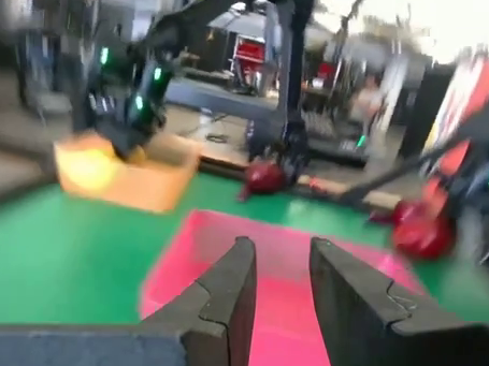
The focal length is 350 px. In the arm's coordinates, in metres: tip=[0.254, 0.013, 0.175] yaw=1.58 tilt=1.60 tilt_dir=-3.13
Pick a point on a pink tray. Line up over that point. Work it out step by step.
Pink tray: pixel (288, 357)
Where the gripper would land: below the image
Offset right in the image ~ 0.058 m
Offset up in the image ~ 0.118 m
Image right, in the arm's axes = (cos(yaw), sin(yaw)) = (cos(1.58), sin(1.58)) = (-0.009, 1.000)
Image up, in the arm's axes = (-sin(yaw), cos(yaw)) = (-1.000, -0.009)
Move = offset right * image right + offset up * image up = 0.058 * (-0.009, 1.000) + 0.118 * (-1.000, -0.009) = (-0.119, 0.057) m
Target = tip + move = (0.254, 0.013) + (-0.119, 0.057) = (0.135, 0.070) m
Length of the move = sqrt((-0.119)**2 + 0.057**2) = 0.132 m
Lined up before moving (within 0.02 m)? 0.132 >= 0.02, so no
